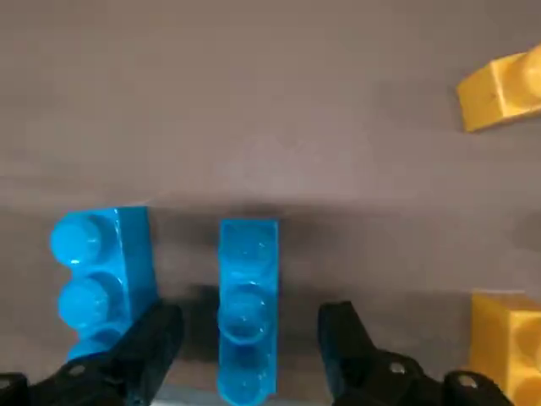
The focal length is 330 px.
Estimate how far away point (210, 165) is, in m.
0.213
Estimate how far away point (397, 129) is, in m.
0.209
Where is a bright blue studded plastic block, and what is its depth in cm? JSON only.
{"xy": [104, 244], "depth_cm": 16.6}
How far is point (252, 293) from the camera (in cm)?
16.2
